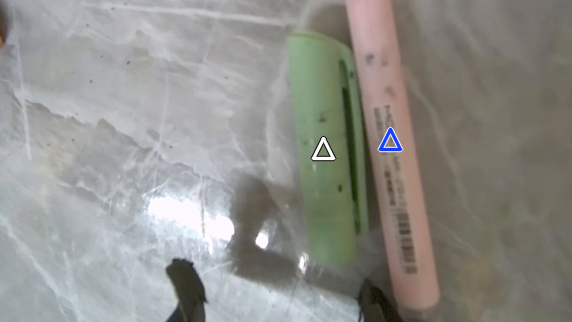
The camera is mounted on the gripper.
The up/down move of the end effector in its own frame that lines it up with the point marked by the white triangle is 0.046 m up.
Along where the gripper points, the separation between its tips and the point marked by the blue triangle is 0.006 m.
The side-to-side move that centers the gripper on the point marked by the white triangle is 0.012 m to the right.
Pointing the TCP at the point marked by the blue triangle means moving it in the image up.
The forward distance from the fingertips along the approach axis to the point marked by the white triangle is 0.008 m.
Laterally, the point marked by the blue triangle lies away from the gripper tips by 0.028 m to the right.
